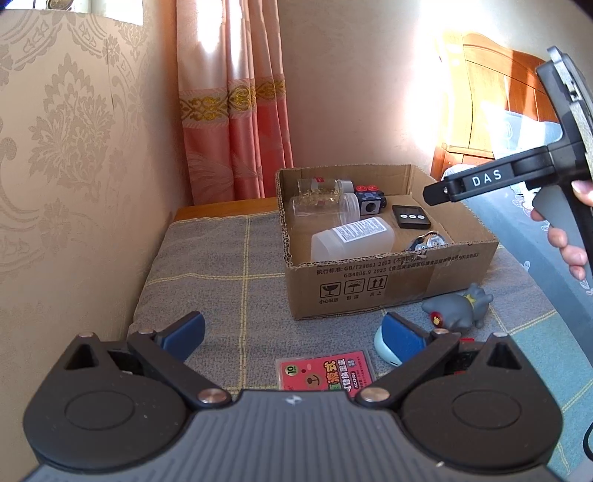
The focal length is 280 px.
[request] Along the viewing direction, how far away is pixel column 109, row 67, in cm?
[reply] 23.3cm
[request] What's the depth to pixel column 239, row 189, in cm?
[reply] 59.0cm
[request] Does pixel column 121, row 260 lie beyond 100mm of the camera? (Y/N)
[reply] Y
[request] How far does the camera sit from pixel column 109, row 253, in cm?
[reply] 27.5cm
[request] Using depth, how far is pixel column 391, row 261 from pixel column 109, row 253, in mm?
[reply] 312mm
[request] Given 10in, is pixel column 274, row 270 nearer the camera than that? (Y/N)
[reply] N
